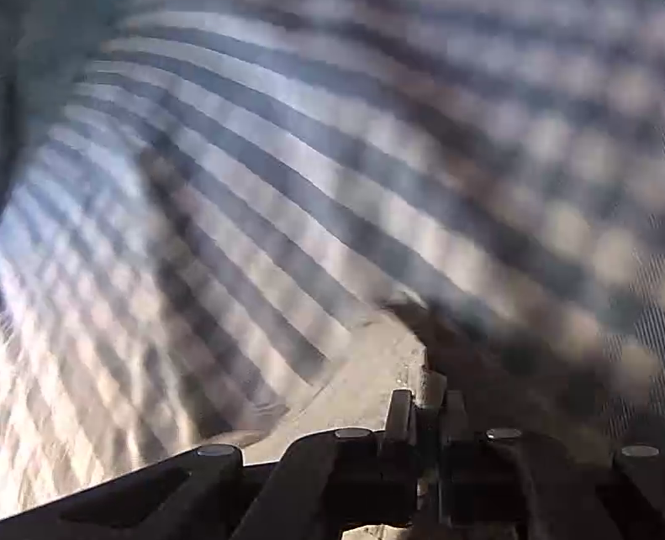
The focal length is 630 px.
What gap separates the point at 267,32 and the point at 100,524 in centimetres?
38.9

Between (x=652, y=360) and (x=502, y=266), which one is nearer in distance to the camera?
(x=652, y=360)

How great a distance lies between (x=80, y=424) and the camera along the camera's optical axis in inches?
17.15

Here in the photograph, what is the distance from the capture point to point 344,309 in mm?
287

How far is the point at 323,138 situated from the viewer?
329 millimetres

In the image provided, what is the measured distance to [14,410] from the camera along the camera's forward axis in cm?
54.1

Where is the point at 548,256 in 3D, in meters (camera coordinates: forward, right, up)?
(0.222, 0.079, 0.005)

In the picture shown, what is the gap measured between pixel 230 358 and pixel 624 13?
0.255 meters

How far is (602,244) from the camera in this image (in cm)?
21.0

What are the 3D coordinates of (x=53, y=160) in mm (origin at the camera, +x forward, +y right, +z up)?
(687, -334, 125)

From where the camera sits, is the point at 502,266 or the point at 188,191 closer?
the point at 502,266

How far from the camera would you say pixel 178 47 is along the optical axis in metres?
0.547

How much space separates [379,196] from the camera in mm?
289

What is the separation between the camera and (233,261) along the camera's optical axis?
362mm

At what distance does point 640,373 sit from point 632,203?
0.204ft

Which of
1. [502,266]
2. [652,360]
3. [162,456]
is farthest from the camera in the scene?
[162,456]

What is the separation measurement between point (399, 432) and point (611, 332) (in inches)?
4.79

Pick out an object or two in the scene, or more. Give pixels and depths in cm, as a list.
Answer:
- bed sheet (588, 80): 23.6 cm
